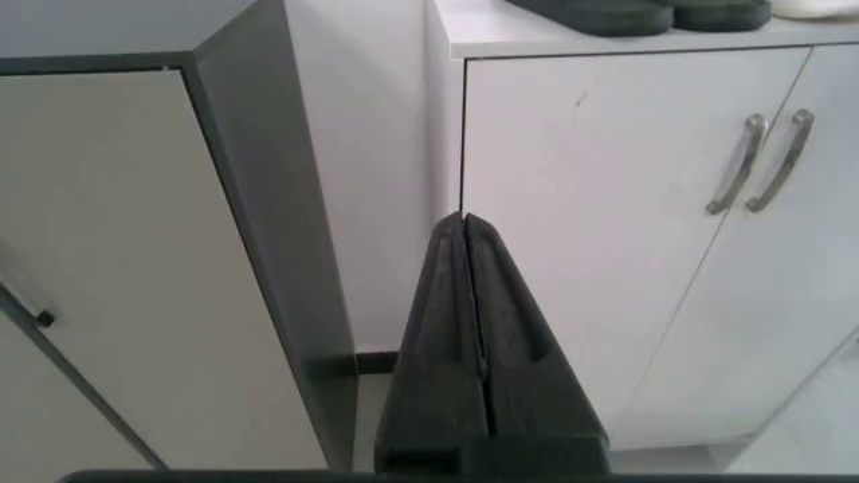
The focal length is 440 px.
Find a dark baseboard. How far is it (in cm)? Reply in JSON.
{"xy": [377, 362], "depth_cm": 72.4}
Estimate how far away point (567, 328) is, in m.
0.36
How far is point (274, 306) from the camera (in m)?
0.34
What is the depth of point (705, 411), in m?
0.48
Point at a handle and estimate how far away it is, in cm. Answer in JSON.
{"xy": [803, 118], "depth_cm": 25.4}
